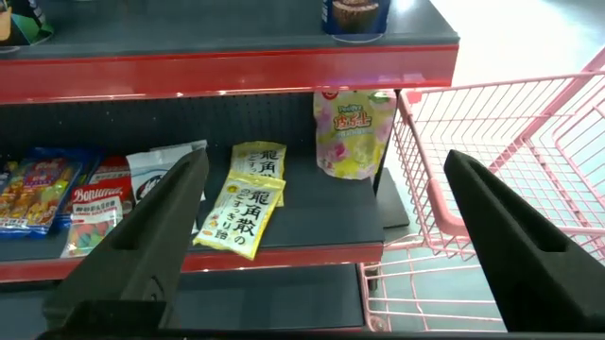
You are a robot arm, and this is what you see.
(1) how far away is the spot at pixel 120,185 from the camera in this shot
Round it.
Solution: Depth: 0.67 m.
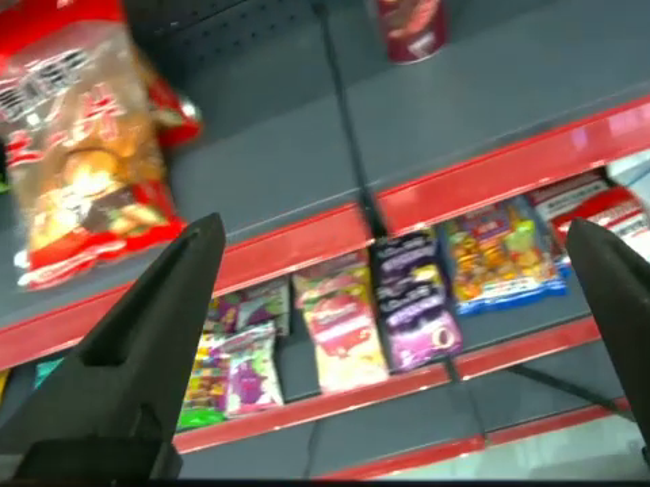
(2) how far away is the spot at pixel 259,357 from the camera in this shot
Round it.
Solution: Depth: 0.77 m.
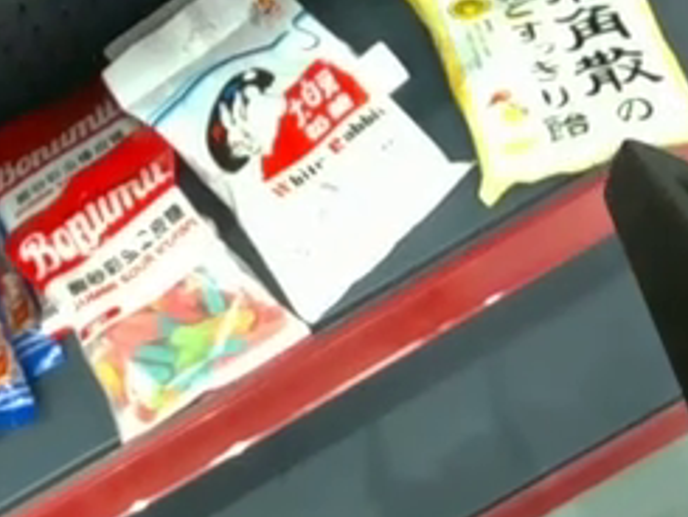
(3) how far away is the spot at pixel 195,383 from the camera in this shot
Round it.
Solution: Depth: 0.54 m.
